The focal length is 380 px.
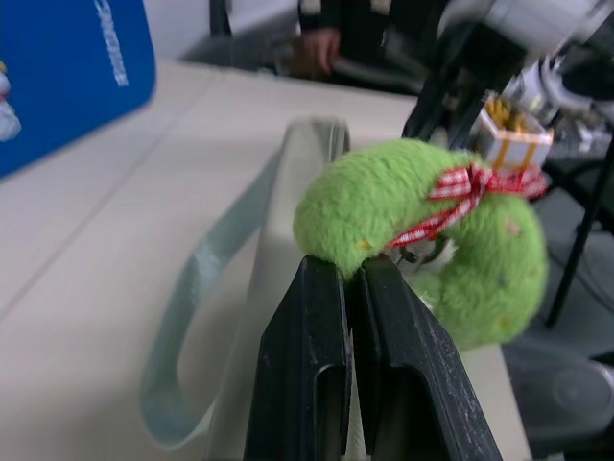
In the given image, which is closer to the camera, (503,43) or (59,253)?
(503,43)

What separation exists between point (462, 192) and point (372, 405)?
0.192ft

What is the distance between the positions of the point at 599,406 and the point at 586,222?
34.84 inches

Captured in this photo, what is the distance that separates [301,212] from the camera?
3.51 inches

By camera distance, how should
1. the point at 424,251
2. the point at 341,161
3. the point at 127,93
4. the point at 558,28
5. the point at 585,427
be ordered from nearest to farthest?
1. the point at 341,161
2. the point at 424,251
3. the point at 558,28
4. the point at 585,427
5. the point at 127,93

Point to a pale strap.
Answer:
(178, 312)

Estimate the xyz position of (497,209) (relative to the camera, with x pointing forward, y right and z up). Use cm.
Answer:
(10.0, 5.0, 0.6)

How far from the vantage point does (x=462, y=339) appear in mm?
111

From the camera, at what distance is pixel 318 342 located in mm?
62

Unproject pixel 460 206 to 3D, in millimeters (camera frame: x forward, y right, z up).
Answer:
(98, 40, 7)

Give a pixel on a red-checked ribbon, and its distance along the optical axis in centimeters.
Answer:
[451, 196], 9.6 centimeters

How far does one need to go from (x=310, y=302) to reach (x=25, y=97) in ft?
1.442

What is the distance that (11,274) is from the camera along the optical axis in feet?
0.977

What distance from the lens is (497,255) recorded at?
0.313ft

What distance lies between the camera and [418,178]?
3.66 inches

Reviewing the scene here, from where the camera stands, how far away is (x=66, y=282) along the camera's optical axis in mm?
297

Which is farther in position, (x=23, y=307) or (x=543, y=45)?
(x=23, y=307)

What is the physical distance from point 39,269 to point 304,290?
0.318 meters

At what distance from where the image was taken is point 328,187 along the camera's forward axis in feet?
0.291
